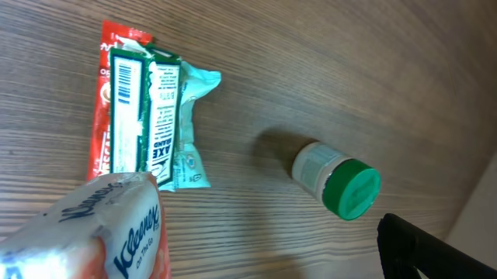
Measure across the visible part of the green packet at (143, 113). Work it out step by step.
Physical size ≈ 4.1 cm
Opposite edges: (111, 113), (178, 113)
Size in pixels = 178 - 111 = 67 px
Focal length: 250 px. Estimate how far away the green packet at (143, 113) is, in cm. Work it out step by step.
Distance from the camera = focal length × physical size / size in pixels = 250 × 4.1 / 67 = 15.3 cm
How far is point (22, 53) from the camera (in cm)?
16.8
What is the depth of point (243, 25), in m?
0.23
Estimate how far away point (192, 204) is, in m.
0.27
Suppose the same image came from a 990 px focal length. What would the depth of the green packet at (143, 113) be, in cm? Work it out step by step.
Distance from the camera = focal length × physical size / size in pixels = 990 × 4.1 / 67 = 60.6 cm
